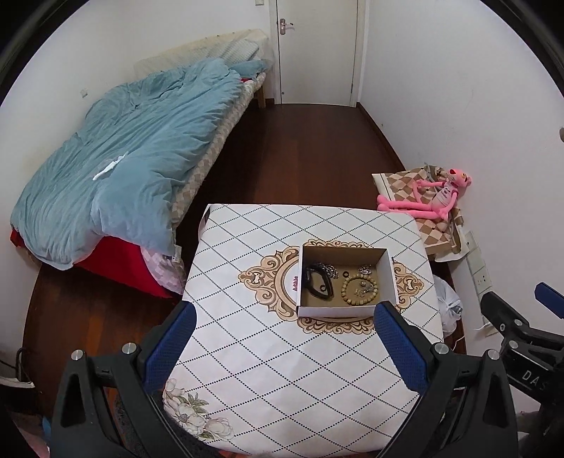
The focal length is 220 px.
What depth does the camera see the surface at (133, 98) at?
About 120.7 cm.
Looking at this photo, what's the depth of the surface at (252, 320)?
Around 38.9 cm.
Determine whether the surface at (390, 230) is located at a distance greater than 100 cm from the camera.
no
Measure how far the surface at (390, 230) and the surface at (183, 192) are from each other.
60.8 cm
